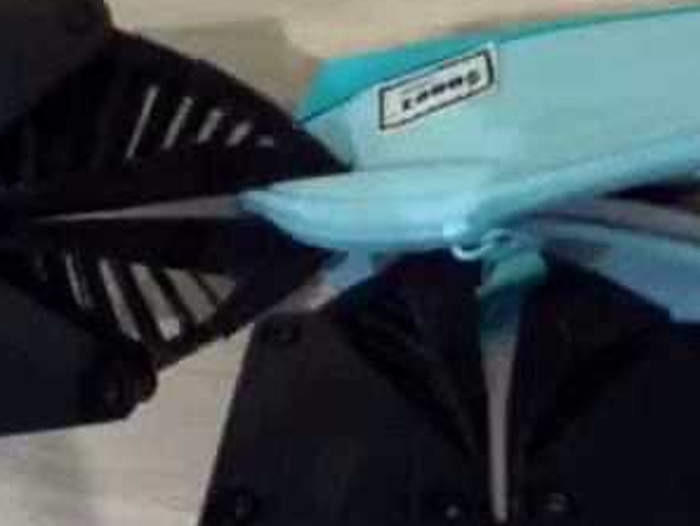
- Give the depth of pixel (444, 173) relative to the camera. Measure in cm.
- Approximately 18.4cm
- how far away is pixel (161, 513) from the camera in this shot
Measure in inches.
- Approximately 12.1in
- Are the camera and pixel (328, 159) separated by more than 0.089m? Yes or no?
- Yes
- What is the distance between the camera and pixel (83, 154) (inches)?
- Approximately 7.4in
